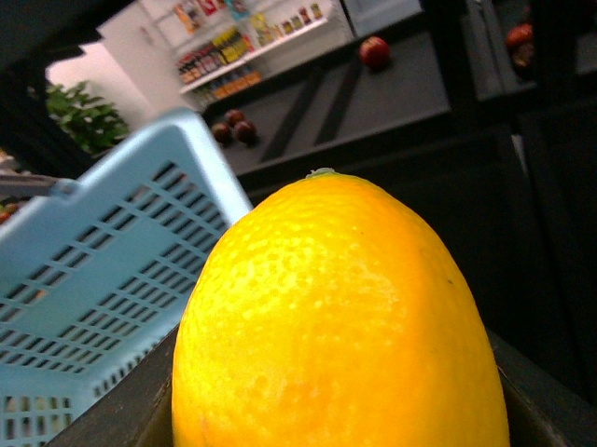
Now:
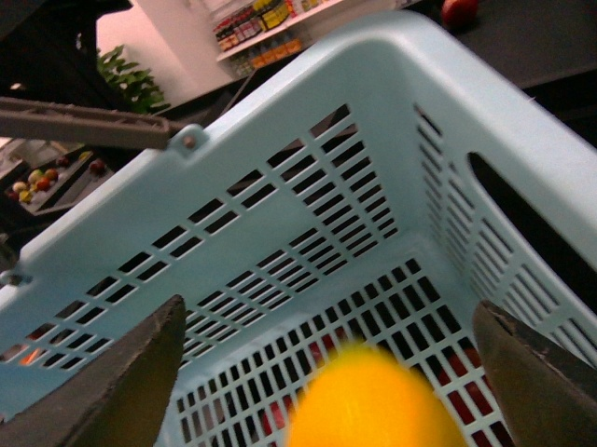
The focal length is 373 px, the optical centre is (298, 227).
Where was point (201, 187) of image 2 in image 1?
[80, 218]
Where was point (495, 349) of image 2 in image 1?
on the gripper
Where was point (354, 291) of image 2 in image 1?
hidden
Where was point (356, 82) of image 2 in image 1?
[174, 148]
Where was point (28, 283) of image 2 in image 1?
out of view
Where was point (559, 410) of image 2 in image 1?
on the gripper
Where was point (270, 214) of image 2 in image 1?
[139, 234]
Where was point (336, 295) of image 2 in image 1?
hidden
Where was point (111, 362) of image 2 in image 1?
on the gripper
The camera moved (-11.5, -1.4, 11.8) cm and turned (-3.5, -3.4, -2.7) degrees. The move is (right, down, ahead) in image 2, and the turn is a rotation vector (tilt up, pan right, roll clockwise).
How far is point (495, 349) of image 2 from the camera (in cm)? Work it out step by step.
In image 1: it moves with the camera, so can't triangulate
Depth ~ 9.0 cm
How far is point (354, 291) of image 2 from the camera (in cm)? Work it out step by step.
In image 1: hidden, so can't triangulate
Depth ~ 33.2 cm
